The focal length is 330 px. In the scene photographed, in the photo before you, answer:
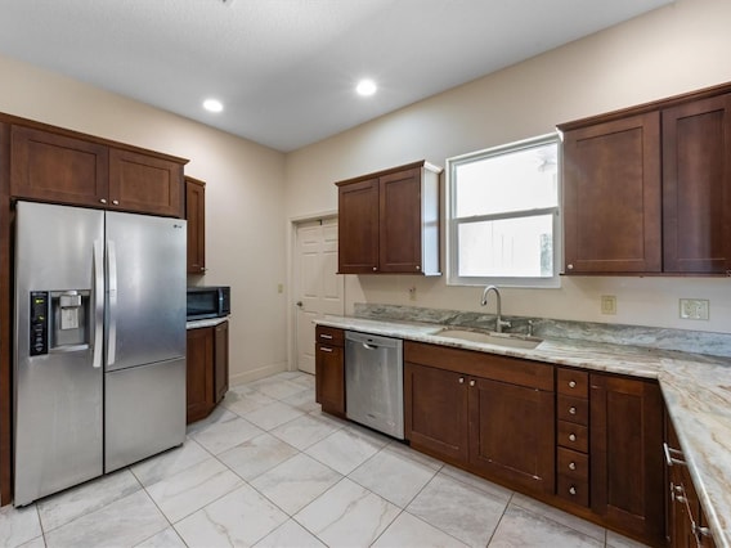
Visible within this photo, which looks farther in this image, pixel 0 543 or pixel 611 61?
pixel 611 61

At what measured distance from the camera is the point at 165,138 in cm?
333

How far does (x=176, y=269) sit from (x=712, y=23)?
12.6ft

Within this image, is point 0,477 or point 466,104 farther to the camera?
point 466,104

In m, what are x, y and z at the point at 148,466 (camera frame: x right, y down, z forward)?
(-1.57, 1.39, 2.33)

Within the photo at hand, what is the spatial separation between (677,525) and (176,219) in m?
3.28

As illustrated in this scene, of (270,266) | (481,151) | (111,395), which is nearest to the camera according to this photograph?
(111,395)

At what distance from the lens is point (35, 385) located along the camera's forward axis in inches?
76.2

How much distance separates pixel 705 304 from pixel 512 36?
2138mm

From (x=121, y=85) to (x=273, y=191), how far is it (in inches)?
73.2

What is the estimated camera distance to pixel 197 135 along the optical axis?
3591mm

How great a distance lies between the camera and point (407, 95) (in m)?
3.12

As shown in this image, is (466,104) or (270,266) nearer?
(466,104)

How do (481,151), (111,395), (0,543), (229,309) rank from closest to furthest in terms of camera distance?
(0,543), (111,395), (481,151), (229,309)

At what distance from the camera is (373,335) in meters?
2.75

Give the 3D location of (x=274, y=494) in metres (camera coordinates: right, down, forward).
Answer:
(-0.58, 1.40, 2.06)

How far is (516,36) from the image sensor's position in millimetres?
2340

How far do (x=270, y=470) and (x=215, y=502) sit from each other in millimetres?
410

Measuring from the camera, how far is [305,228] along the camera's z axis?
441 centimetres

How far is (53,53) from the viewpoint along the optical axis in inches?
96.4

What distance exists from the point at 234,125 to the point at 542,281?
3.54 meters

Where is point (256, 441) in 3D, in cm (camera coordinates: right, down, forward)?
(-90, 138, 268)

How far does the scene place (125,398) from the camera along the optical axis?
7.40 feet
